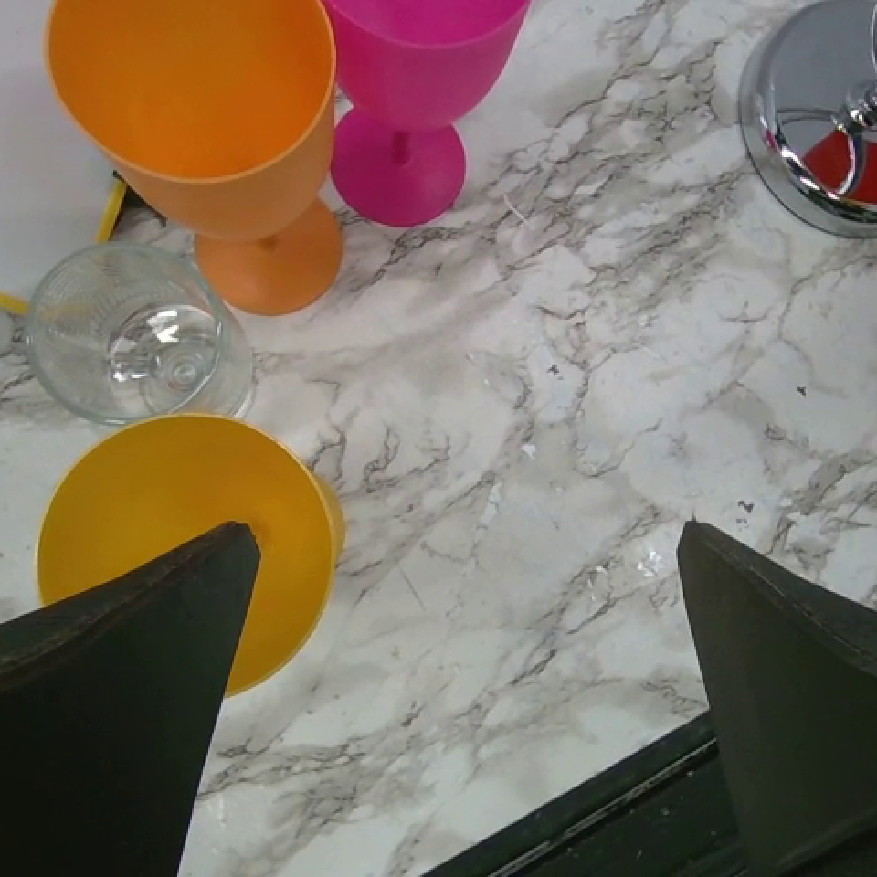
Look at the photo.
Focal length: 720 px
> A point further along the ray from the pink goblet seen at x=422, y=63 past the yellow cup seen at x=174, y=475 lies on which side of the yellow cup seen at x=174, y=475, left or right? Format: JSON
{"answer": "left"}
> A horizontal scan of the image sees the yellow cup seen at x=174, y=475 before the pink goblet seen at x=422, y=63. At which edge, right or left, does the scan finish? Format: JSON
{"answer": "right"}
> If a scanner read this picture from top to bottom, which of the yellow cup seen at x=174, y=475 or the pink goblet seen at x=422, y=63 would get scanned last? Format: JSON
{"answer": "the yellow cup"}
